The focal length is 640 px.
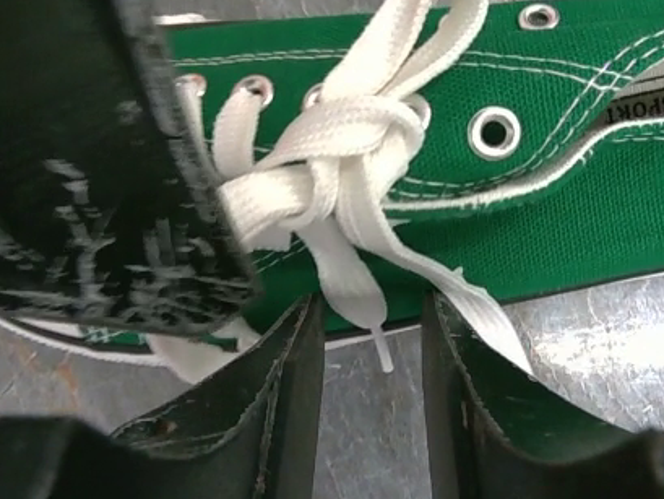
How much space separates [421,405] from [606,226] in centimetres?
7.9

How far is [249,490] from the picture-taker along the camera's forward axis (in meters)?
0.066

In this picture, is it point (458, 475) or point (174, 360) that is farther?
point (174, 360)

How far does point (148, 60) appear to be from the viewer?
7.0cm

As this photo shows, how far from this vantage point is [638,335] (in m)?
0.169

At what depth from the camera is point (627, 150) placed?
12.6 centimetres

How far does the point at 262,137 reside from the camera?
0.419 feet

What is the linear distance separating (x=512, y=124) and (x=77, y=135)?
0.241ft

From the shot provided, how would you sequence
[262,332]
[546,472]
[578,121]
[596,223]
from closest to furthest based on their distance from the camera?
[546,472]
[578,121]
[596,223]
[262,332]

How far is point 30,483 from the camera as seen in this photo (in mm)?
34

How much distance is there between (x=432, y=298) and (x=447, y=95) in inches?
1.84

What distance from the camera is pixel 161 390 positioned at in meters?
0.202

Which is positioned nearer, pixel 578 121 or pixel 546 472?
pixel 546 472

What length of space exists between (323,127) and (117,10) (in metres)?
0.047

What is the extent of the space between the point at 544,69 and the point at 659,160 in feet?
0.117

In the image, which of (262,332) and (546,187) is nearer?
(546,187)

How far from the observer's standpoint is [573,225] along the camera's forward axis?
0.441 feet

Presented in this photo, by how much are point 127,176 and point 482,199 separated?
65 millimetres

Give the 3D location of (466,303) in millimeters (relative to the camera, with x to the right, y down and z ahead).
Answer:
(31, 12, 144)

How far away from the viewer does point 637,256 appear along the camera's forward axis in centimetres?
13.5

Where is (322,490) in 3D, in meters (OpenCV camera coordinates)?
(-0.003, 0.072, 0.193)

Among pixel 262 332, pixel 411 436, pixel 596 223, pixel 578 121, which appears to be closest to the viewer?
pixel 578 121

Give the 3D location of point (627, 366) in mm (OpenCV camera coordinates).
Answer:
(81, 32, 170)
